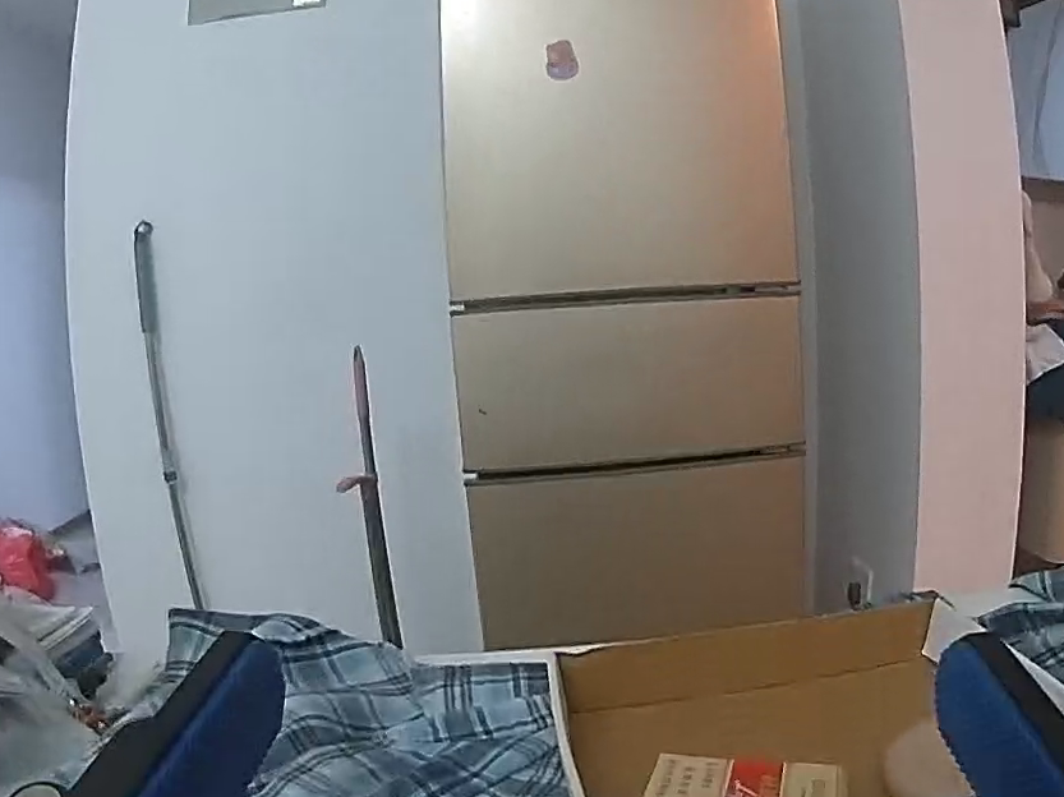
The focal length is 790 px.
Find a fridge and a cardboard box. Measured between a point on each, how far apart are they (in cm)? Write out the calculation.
Fridge: pixel (615, 132), depth ≈ 108.6 cm
Cardboard box: pixel (806, 691), depth ≈ 42.2 cm
Offset in the image plane ≈ 57.1 cm
Depth offset = 108.6 − 42.2 = 66.4 cm
Distance = √(offset in the image plane² + depth offset²) = √(57.1² + 66.4²) = 87.6 cm
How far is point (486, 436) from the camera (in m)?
1.122
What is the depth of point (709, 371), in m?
1.150
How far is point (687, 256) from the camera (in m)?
1.124
